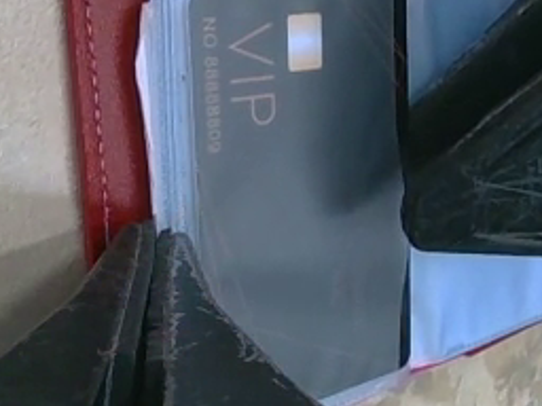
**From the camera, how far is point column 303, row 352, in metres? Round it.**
~0.17 m

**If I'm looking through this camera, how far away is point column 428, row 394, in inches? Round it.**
~9 in

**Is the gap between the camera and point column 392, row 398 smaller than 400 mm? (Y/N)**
Y

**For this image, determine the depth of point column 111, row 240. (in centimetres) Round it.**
~15 cm

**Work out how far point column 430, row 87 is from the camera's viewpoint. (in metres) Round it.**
~0.19 m

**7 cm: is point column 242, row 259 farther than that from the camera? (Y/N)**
Y

